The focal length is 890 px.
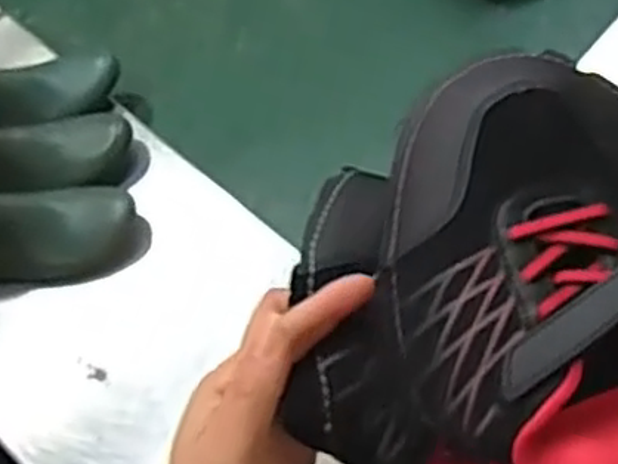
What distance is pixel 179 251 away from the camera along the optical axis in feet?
2.61

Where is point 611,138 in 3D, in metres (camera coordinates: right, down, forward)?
(0.124, -0.037, 0.353)

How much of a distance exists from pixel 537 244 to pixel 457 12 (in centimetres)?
56.6

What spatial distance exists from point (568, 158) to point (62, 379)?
51.2 cm

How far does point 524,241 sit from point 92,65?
0.59 m

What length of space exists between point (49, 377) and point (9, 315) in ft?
0.23

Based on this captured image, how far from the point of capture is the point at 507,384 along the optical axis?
32.2 cm

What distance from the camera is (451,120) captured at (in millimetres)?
356

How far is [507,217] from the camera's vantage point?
0.34 m

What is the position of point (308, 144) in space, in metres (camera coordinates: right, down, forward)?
(0.000, -0.082, 0.842)

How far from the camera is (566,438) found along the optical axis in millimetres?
325

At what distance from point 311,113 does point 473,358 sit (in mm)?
542

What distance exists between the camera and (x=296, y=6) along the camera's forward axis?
2.952 feet

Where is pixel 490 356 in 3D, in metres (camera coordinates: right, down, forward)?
(0.066, 0.045, 0.330)

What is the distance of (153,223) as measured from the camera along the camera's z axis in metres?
0.81

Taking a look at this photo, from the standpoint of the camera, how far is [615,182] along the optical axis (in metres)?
0.35

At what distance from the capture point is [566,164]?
0.35 metres

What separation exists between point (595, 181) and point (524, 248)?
1.71 inches
